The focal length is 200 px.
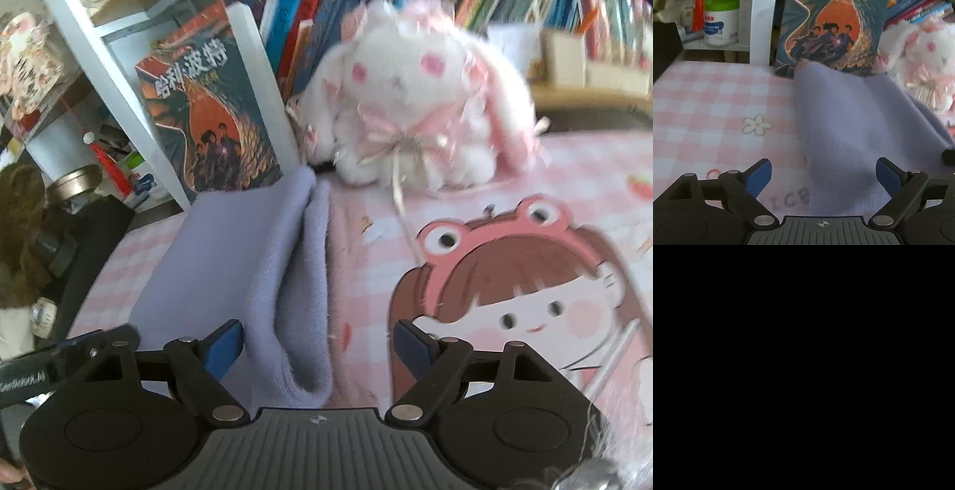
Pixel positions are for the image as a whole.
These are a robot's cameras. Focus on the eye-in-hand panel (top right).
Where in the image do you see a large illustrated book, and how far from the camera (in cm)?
[835, 23], 29.0 cm

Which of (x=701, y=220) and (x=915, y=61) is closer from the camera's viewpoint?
(x=701, y=220)

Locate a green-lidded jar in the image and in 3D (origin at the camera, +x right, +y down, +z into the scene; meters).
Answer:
(721, 23), at (-0.177, -0.201, 0.359)

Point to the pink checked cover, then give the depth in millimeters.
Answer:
[702, 109], 263 millimeters

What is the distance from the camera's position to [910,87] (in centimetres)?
33.3

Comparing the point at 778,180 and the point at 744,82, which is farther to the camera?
the point at 744,82

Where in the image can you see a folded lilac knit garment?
[851, 121]

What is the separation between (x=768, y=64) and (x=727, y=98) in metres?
0.112

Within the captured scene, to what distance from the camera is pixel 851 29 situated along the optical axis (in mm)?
290

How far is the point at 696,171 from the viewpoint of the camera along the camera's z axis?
0.196 meters

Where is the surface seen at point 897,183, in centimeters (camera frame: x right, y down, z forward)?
(4.9, 3.3, 9.6)

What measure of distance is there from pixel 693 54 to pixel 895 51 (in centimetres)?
40.7

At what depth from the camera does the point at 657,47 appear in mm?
291

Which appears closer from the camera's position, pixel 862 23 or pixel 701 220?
pixel 701 220

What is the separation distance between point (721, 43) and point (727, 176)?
381mm

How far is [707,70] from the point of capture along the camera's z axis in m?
0.334

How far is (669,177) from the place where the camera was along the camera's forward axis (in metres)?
0.182

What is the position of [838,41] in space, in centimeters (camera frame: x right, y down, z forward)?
(5.4, -13.0, 30.2)

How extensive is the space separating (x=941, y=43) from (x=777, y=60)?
0.959 feet

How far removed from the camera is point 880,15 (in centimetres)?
27.0

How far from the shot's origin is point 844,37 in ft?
0.977
